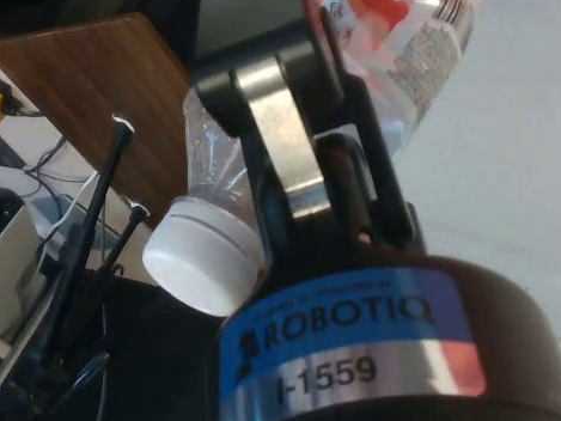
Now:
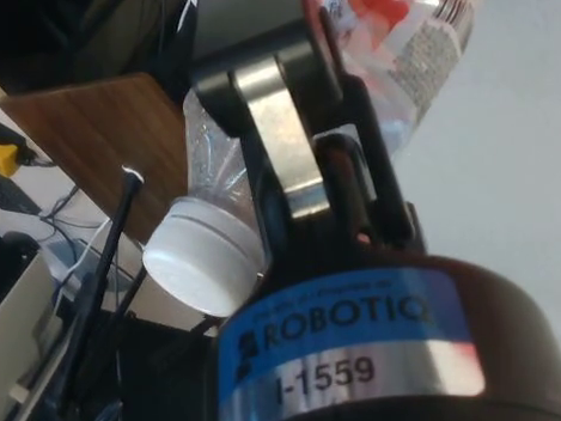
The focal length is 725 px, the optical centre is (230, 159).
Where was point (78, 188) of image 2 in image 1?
[65, 139]
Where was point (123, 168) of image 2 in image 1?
[114, 117]
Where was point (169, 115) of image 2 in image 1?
[163, 59]
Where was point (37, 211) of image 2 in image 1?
[22, 164]
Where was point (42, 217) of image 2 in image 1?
[26, 170]
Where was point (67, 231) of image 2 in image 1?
[52, 186]
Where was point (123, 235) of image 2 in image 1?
[111, 189]
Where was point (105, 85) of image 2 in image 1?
[97, 27]
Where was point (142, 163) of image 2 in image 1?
[134, 111]
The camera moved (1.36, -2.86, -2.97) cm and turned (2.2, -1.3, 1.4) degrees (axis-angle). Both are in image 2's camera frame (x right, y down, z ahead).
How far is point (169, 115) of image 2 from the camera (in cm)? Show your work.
In image 1: (163, 59)
Lens distortion: small
Corrected for the turn = (163, 59) rotated by (-2.2, 1.3, -1.4) degrees = (178, 89)
Shift in y = 89 - 115 = -26 px
Pixels from centre = 89 - 159 = -70 px
Depth = (focal length * move down - pixels from centre * move ahead) / shift = (725 * (-2.86) - (-70) * (-2.97)) / (-26) = (-2073.5 - 207.9) / (-26) = -2281.4 / (-26) = 87.7 cm
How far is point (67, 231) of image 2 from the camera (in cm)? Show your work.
In image 1: (52, 186)
Lens distortion: small
Corrected for the turn = (52, 186) rotated by (-2.2, 1.3, -1.4) degrees = (70, 218)
Shift in y = 218 - 231 = -13 px
Pixels from centre = 218 - 159 = 59 px
Depth = (focal length * move down - pixels from centre * move ahead) / shift = (725 * (-2.86) - 59 * (-2.97)) / (-13) = (-2073.5 - (-175.23)) / (-13) = -1898.27 / (-13) = 146.0 cm
